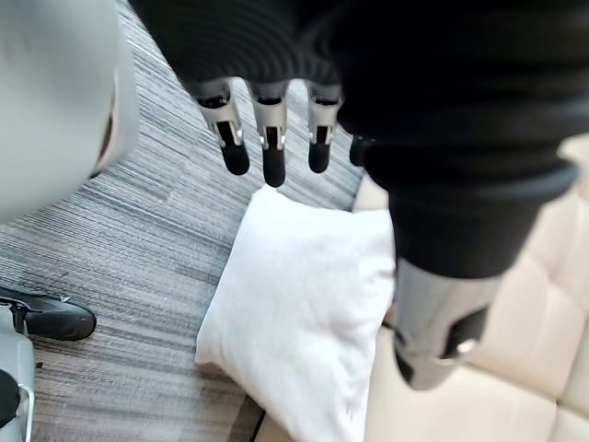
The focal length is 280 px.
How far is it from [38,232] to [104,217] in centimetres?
9.5

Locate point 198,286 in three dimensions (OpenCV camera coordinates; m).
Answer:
(-0.220, 0.122, 0.588)

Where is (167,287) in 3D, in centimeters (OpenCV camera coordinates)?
(-27.1, 11.8, 56.0)

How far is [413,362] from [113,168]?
1.909 ft

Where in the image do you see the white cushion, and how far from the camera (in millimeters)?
(299, 308), 412 millimeters

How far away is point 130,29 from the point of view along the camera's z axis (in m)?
0.500

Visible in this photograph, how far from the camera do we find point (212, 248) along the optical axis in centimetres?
59.6

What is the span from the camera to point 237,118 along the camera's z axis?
0.141m

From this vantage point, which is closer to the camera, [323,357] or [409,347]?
[409,347]

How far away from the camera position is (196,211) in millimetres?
576

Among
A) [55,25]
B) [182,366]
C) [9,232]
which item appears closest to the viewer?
[55,25]

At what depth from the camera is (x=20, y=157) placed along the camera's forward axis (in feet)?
0.589

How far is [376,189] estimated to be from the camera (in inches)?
25.54

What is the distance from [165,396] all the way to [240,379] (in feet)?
0.765

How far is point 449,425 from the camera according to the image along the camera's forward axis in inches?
15.83

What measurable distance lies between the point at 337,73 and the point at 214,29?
0.092 ft

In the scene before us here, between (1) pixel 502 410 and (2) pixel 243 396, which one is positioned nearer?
(1) pixel 502 410

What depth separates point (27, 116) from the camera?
17.0cm
